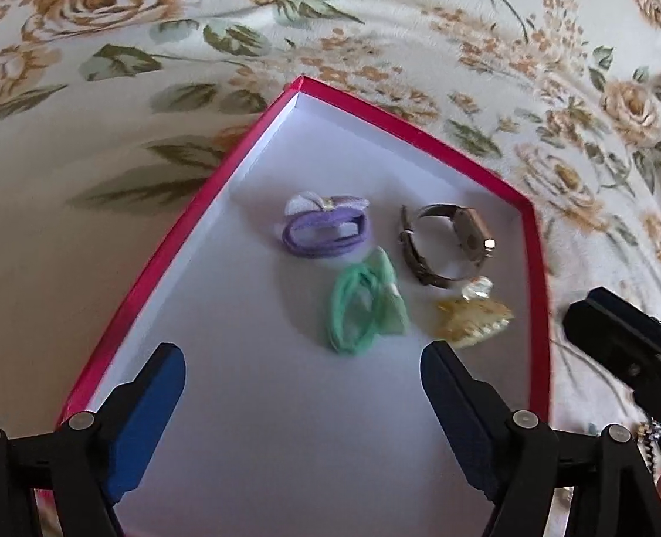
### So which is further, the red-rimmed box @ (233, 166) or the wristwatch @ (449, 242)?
the wristwatch

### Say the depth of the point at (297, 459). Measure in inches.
5.5in

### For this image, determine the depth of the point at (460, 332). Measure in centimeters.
18.3cm

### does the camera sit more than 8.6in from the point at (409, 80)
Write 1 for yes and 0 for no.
1

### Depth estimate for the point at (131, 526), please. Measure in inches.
4.0in

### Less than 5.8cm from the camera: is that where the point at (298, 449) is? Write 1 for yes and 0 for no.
0

